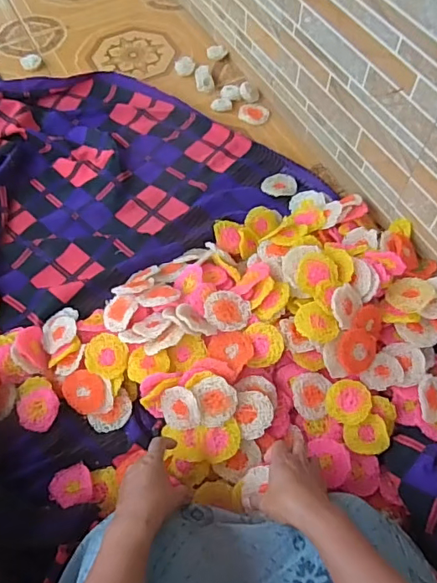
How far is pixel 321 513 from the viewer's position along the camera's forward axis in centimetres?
49.0

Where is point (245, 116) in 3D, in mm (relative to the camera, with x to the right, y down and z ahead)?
(56, -366, 1062)

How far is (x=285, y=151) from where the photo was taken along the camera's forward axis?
1027mm

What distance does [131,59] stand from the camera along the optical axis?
1160 mm

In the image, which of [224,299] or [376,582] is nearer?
[376,582]

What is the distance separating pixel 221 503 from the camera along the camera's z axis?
0.628 meters

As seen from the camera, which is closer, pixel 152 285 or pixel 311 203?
pixel 152 285

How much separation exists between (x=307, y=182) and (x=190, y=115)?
0.293 meters

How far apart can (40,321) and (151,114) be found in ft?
1.675

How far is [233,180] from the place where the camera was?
97.2 cm

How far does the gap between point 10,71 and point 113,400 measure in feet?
2.720

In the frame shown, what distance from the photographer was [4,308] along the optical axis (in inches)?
32.27

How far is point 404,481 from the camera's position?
0.651 meters

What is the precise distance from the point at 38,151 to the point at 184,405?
62.2cm

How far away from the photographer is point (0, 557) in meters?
0.612

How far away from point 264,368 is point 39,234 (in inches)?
19.18

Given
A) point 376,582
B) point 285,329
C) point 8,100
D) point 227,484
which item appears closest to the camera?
point 376,582

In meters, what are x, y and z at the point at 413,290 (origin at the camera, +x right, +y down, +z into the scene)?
(0.292, -0.001, 0.765)

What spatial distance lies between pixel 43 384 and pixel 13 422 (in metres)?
0.073

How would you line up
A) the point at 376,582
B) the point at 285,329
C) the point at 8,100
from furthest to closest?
1. the point at 8,100
2. the point at 285,329
3. the point at 376,582

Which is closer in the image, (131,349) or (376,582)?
(376,582)

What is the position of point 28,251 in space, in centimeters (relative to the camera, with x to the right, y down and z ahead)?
(-33.8, -7.0, 87.6)

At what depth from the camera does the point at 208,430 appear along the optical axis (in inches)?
26.55
